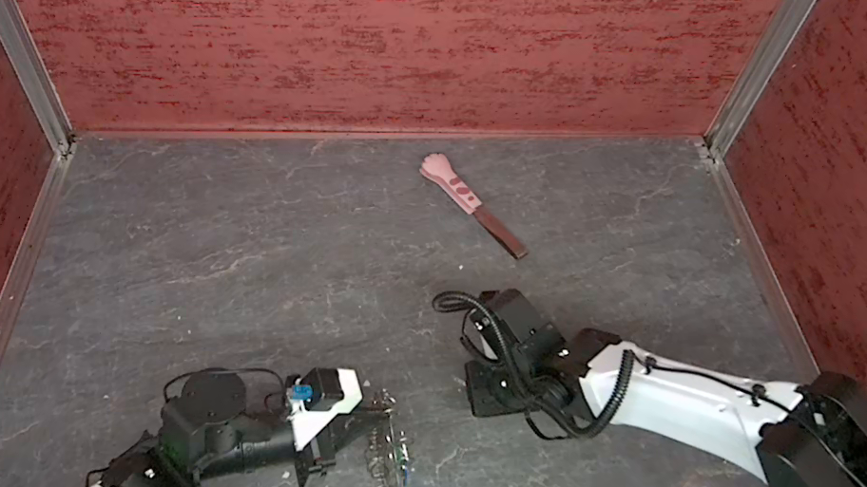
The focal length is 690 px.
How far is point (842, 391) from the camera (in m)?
0.481
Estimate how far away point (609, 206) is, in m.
1.152
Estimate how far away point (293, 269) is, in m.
1.060
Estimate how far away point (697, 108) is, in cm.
122.8
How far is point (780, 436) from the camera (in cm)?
47.3
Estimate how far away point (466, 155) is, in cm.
121.9
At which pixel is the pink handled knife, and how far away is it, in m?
(437, 167), 1.153 m
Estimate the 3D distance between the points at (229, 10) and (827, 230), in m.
0.944
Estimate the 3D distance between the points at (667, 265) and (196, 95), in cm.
82.9
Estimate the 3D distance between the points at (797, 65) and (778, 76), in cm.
4.8
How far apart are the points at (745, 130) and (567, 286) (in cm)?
47.6
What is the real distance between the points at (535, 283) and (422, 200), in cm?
23.0
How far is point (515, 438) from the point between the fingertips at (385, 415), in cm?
25.7
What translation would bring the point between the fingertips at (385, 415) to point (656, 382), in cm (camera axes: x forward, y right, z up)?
-15.0, 22.1, 7.4
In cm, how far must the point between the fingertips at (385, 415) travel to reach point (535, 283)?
42.3
